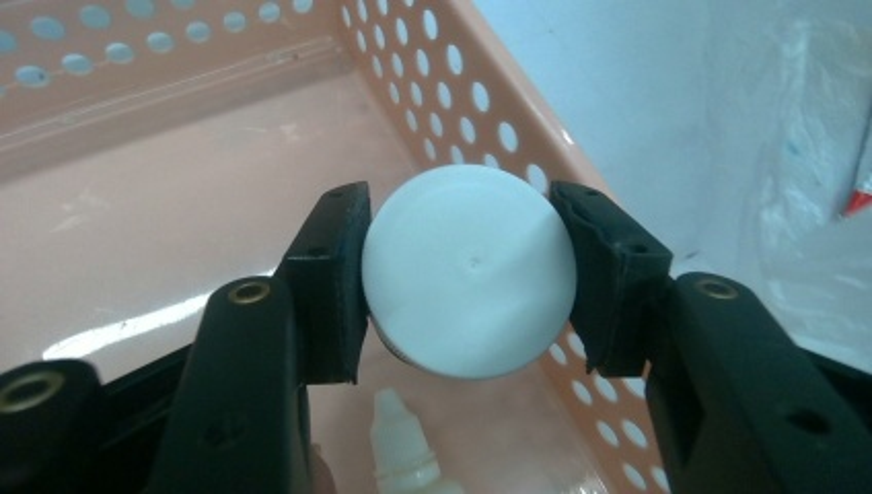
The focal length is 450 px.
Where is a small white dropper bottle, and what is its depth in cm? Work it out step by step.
Location: (404, 437)
Edge pixels: (375, 471), (425, 439)
Size in the image = √((425 - 375)² + (471 - 439)²) = 59 px
Physical size ≈ 1.8 cm
Distance = focal length · physical size / size in the image = 450 · 1.8 / 59 = 13.7 cm
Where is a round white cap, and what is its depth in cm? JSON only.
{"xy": [469, 270], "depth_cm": 9.0}
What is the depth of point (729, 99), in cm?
23.2
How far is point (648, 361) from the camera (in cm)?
8.0
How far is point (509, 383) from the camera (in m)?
0.167
